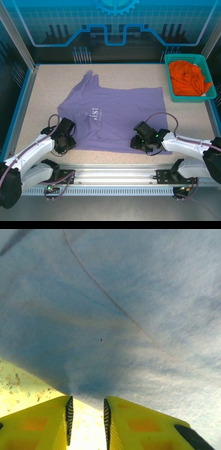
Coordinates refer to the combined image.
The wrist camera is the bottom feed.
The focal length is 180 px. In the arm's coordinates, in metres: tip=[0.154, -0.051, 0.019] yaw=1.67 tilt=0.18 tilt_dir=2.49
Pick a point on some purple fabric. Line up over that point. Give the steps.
Purple fabric: pixel (122, 298)
Where the gripper would land: (85, 390)
Error right in the picture ≈ 0.018 m
Error up in the picture ≈ 0.052 m
Picture right, in the arm's axes = (cos(yaw), sin(yaw)) = (cos(1.67), sin(1.67)) = (-0.099, 0.995)
Picture up, in the arm's axes = (-sin(yaw), cos(yaw)) = (-0.995, -0.099)
Move = error right * picture right + error up * picture up = 0.018 * (-0.099, 0.995) + 0.052 * (-0.995, -0.099) = (-0.054, 0.013) m
Target = tip + move = (0.154, -0.051) + (-0.054, 0.013) = (0.100, -0.038) m
Length of the move = sqrt((-0.054)^2 + 0.013^2) = 0.056 m
Lined up before moving (within 0.02 m)? 0.056 >= 0.02, so no
